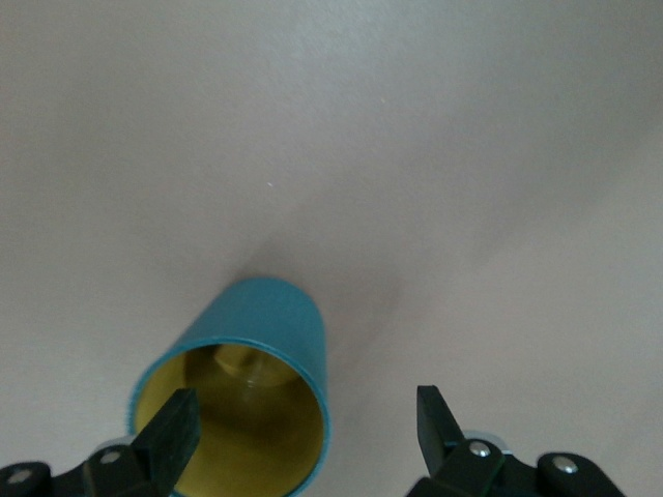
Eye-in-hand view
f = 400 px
Which direction and how far sideways to align the fingertips with the cup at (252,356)? Use cm.
3.9 cm left
How far must I push the gripper forward so the fingertips line up with the cup? Use cm.
Approx. 8.5 cm
